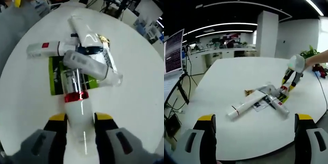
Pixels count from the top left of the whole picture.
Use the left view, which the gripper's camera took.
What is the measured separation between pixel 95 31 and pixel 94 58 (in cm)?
12.1

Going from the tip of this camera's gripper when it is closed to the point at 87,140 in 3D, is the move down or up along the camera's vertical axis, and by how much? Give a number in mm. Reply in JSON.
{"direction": "down", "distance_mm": 38}

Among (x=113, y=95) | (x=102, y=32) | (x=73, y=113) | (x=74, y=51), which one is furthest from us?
(x=102, y=32)

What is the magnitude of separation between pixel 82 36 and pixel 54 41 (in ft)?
0.236

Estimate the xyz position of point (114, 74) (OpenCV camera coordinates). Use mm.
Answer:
(63, -14, 128)

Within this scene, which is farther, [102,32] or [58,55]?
[102,32]

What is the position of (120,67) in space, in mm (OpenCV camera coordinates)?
(107, -41, 174)

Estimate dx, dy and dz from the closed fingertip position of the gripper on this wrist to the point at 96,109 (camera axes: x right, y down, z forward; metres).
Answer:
(0.021, 0.002, 0.009)

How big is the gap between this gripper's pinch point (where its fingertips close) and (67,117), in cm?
4.4

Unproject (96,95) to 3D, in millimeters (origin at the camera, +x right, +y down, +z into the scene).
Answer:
(29, 28, 144)

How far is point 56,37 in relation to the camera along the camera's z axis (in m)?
0.167

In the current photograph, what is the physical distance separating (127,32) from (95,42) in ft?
0.884

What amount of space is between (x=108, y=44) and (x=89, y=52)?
8.5 cm

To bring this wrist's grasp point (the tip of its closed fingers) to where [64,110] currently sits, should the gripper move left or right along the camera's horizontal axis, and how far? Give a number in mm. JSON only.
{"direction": "left", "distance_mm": 43}

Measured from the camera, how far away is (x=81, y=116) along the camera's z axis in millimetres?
90

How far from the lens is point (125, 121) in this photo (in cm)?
13.9

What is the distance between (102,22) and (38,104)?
1.224 ft

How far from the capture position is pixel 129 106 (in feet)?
0.494

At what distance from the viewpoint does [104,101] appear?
14.4 cm

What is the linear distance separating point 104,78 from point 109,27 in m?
0.255

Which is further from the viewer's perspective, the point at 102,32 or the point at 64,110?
the point at 102,32

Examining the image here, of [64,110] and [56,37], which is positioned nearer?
[64,110]

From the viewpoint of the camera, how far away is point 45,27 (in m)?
0.173

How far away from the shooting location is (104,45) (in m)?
0.180

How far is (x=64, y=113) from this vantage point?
0.328ft

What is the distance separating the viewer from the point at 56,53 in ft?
0.434

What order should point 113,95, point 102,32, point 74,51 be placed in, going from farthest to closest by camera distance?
point 102,32 > point 113,95 > point 74,51
